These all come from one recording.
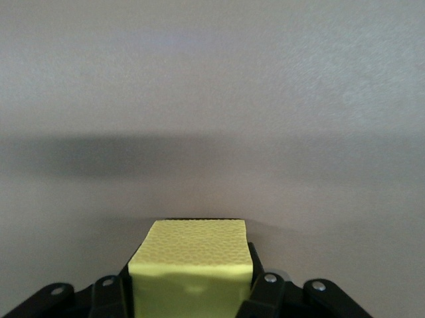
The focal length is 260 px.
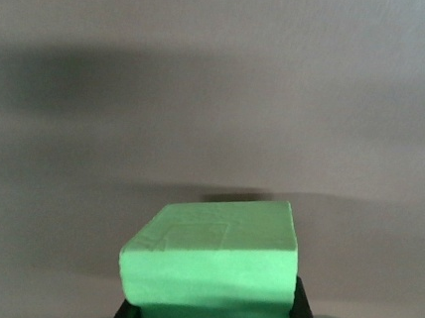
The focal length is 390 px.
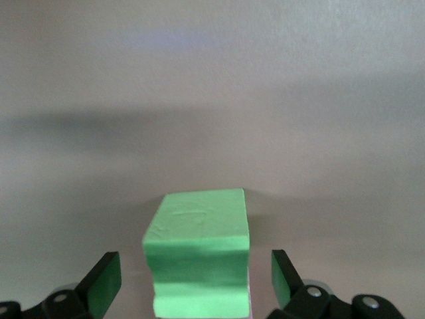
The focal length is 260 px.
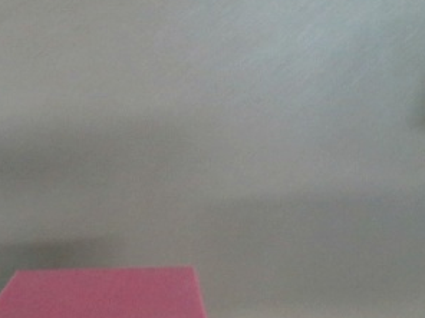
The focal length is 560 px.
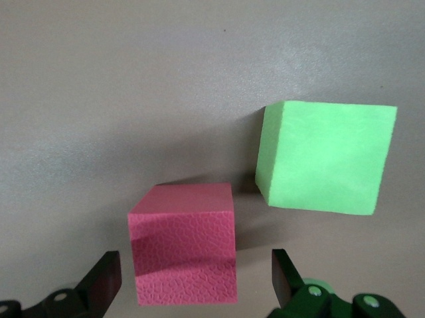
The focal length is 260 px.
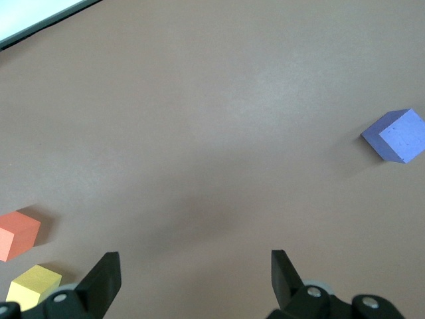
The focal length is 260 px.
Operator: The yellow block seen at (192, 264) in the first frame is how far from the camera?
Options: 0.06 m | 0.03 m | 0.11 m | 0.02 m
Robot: 0.11 m
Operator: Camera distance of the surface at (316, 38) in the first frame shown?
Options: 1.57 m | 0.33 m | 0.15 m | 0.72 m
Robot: 0.15 m
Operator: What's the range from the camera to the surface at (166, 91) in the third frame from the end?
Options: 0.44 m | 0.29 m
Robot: 0.29 m
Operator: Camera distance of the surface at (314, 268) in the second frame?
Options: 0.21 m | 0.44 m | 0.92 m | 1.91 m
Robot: 0.21 m
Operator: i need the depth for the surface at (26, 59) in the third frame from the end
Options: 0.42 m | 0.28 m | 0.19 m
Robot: 0.28 m
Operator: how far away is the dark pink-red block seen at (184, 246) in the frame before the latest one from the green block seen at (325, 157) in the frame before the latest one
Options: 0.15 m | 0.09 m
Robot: 0.09 m
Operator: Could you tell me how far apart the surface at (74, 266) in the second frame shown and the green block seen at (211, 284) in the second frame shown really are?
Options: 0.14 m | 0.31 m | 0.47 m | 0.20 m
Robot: 0.14 m
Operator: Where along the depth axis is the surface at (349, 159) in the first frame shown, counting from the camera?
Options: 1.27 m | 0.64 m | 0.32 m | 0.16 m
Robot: 0.16 m
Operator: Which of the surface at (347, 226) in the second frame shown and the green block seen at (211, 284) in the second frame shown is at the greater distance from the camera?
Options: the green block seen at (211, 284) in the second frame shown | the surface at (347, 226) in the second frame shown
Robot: the surface at (347, 226) in the second frame shown
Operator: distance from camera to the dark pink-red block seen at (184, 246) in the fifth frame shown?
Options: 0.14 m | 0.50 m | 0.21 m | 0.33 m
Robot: 0.14 m
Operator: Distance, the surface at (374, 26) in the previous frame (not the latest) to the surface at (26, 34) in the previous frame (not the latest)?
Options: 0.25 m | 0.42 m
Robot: 0.25 m
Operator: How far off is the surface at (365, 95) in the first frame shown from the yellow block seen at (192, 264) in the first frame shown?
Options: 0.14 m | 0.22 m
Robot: 0.14 m
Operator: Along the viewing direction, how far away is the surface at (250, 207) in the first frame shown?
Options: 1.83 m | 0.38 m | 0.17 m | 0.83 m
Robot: 0.17 m
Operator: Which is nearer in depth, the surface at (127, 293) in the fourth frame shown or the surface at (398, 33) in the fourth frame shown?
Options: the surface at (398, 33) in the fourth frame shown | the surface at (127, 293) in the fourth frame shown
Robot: the surface at (127, 293) in the fourth frame shown
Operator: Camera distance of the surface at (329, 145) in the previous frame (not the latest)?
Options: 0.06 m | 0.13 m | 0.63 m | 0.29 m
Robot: 0.13 m
